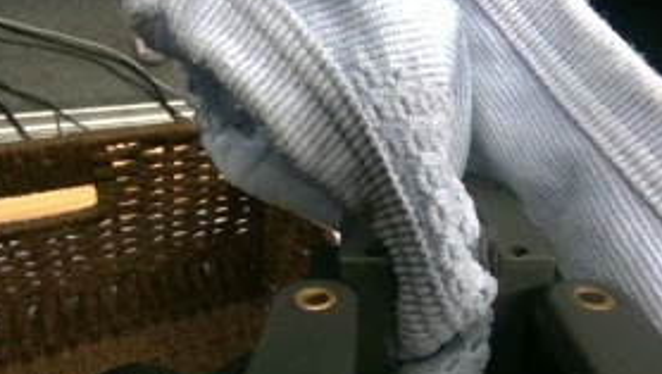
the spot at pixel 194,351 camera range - 298 mm.
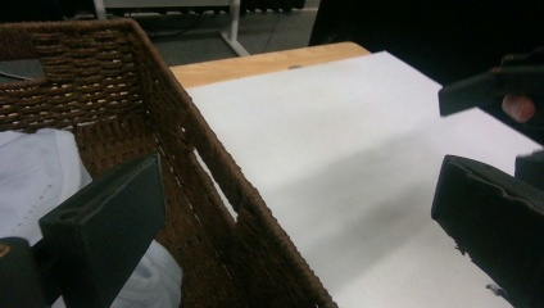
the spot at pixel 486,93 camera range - 219 mm.
